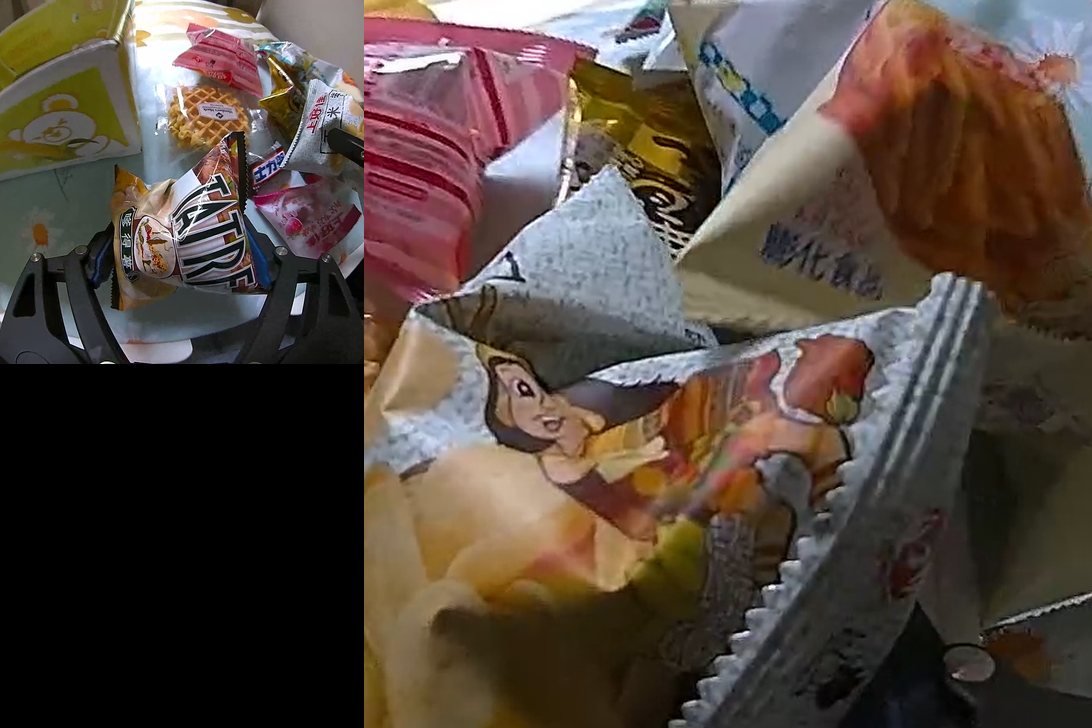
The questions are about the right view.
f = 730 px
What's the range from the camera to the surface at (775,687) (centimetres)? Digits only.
7.7
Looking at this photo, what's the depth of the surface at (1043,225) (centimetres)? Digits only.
11.6
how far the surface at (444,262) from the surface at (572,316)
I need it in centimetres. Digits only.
11.3
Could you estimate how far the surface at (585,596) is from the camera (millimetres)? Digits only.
70
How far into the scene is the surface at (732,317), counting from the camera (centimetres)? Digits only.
11.7
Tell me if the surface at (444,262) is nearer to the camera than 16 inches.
Yes.
